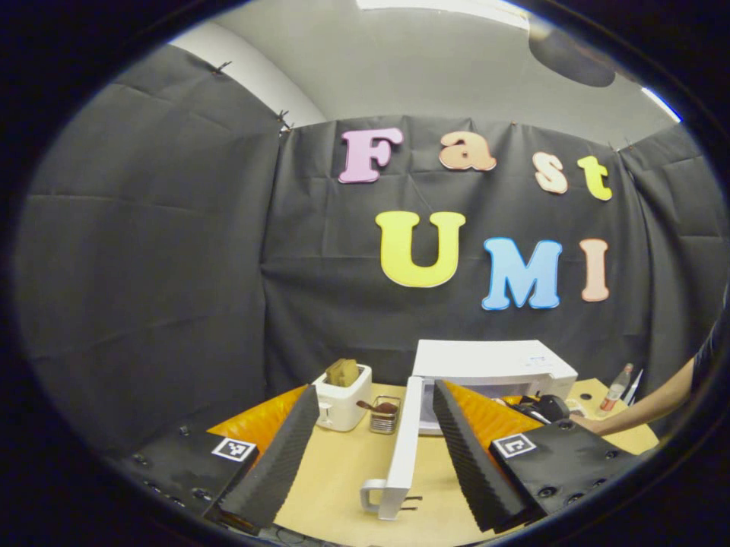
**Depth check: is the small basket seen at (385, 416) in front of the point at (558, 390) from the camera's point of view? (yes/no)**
No

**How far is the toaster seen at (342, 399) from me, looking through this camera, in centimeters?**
52.6 cm

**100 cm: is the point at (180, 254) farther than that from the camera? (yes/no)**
No

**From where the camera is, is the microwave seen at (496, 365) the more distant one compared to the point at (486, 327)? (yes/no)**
No

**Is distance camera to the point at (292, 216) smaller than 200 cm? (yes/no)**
Yes

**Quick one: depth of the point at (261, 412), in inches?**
3.8 in

